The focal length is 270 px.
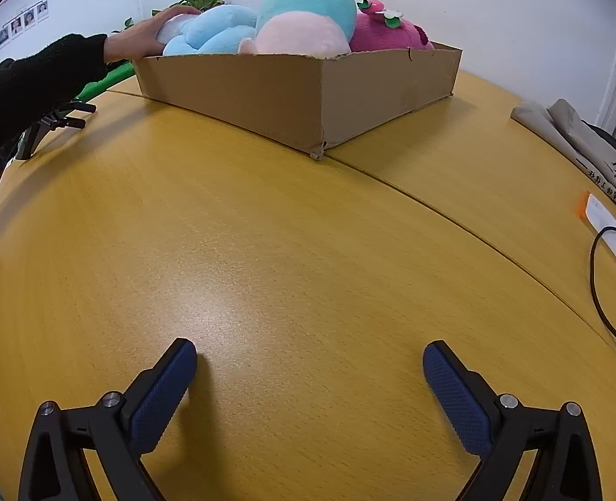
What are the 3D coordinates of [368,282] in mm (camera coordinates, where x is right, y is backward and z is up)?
(31, -134, -16)

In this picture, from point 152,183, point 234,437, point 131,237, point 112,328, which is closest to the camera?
point 234,437

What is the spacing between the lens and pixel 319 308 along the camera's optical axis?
0.126 metres

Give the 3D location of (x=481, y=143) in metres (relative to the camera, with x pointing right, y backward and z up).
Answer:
(0.195, -0.243, 0.124)

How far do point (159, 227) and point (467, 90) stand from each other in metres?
0.576

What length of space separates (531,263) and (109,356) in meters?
0.265

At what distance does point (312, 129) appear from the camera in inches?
7.14

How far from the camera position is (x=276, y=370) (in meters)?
0.107

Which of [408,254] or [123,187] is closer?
[408,254]

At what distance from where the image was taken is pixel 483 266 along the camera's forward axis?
139 mm

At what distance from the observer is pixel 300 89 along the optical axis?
159mm

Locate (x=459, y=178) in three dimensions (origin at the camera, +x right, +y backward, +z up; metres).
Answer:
(0.125, -0.194, 0.061)

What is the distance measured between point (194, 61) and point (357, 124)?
0.561 feet

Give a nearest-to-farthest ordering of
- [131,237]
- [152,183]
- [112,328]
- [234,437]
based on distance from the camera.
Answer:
1. [234,437]
2. [112,328]
3. [131,237]
4. [152,183]

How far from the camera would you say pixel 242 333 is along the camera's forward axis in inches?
4.63

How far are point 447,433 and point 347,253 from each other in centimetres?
10.5

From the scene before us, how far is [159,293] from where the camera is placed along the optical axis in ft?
0.429

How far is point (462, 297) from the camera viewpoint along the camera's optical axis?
5.00 inches

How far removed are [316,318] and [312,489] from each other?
0.077 metres

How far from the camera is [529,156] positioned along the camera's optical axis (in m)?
0.244

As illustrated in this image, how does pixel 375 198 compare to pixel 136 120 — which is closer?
pixel 375 198

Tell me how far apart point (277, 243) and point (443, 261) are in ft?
0.312

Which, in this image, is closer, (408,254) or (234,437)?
(234,437)
